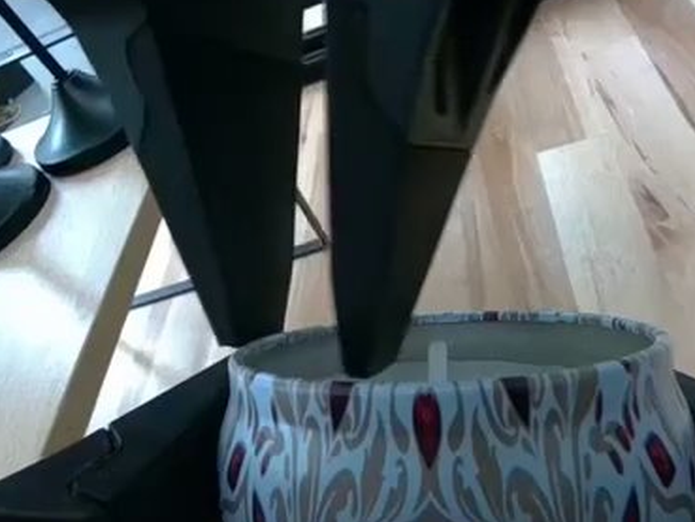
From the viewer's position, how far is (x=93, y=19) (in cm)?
9.2

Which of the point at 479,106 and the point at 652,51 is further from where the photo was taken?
the point at 652,51

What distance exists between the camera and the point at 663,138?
0.355m

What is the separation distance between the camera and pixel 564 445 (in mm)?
59

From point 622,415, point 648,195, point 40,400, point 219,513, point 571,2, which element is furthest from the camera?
point 571,2

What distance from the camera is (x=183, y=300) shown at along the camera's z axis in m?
0.446

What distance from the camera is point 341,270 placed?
0.283 ft

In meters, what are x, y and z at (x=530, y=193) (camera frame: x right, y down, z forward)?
(0.113, -0.042, 0.372)

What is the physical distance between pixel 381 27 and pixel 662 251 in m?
0.277

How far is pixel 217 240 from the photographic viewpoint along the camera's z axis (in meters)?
0.095

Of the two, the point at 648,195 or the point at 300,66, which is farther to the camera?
the point at 648,195

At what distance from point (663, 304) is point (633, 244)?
4.4cm

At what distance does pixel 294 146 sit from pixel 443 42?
0.141 ft

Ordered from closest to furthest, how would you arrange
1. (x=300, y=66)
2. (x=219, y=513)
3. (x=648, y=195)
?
(x=219, y=513) → (x=300, y=66) → (x=648, y=195)

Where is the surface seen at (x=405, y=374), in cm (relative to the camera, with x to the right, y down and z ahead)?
(1.0, 1.9, 10.4)

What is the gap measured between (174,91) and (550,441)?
69mm

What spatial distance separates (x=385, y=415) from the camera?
6.0cm

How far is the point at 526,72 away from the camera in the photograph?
1.520 feet

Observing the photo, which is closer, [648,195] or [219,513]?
[219,513]

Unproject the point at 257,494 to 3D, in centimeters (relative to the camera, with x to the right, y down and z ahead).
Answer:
(-1.0, 2.7, 6.9)

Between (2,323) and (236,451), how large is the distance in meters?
0.179

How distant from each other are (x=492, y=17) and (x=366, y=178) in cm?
3.1

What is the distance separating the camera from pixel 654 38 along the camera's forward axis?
1.398 ft
